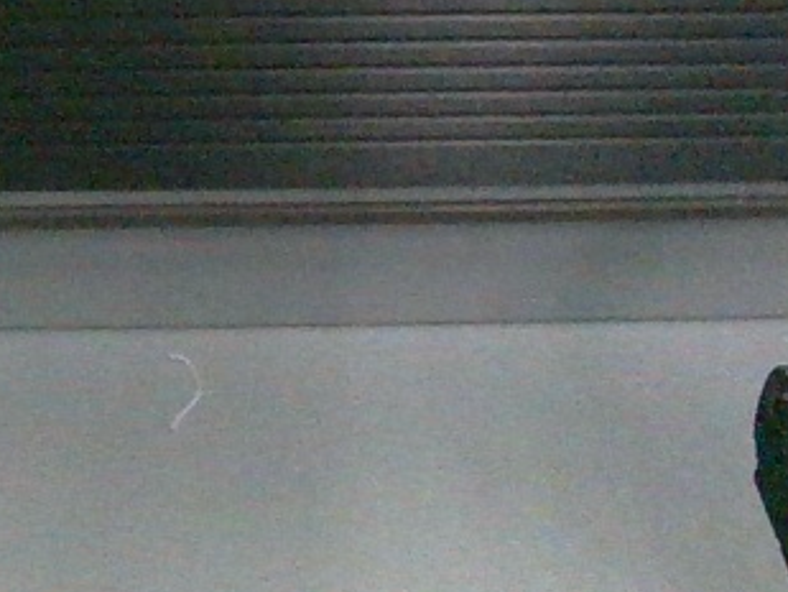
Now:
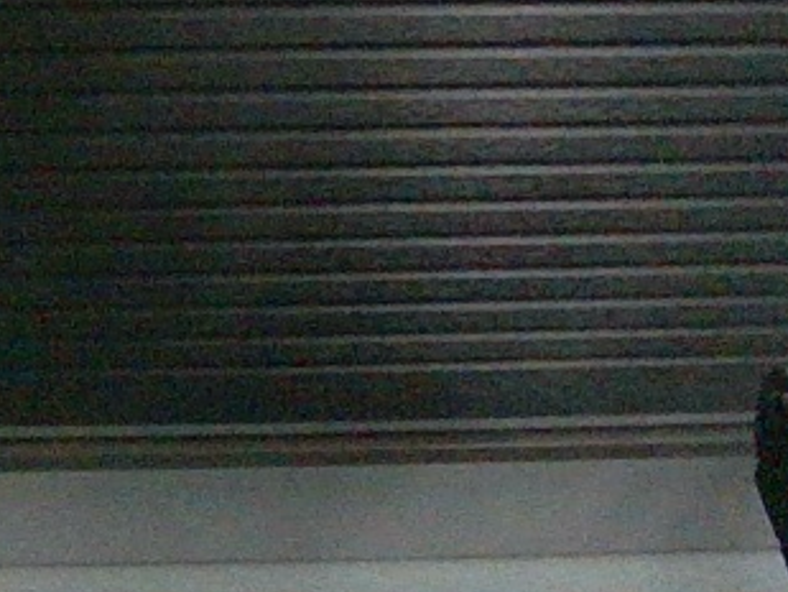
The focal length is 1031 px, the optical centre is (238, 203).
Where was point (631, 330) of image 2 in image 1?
[531, 131]
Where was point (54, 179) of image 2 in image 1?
out of view
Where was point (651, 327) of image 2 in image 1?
[546, 129]
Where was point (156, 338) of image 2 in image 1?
[185, 126]
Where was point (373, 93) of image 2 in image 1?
out of view
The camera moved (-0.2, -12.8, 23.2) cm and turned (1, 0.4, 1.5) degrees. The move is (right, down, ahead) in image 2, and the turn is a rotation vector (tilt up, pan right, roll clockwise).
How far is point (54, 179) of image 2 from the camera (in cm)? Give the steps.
Match in image 1: out of view, so can't triangulate
Estimated depth ≈ 55.5 cm
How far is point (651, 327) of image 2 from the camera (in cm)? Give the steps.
Match in image 1: (546, 129)
Lens distortion: small
Without the rotation = (546, 129) rotated by (-1, -0.4, -1.5) degrees = (536, 139)
Shift in y = 139 - 327 = -188 px
Pixels from centre = 139 - 203 = -64 px
Depth = (focal length × move down - pixels from centre × move ahead) / shift = (1031 × (-12.8) - (-64) × 23.2) / (-188) = (-13196.8 - (-1484.8)) / (-188) = -11712 / (-188) = 62.3 cm
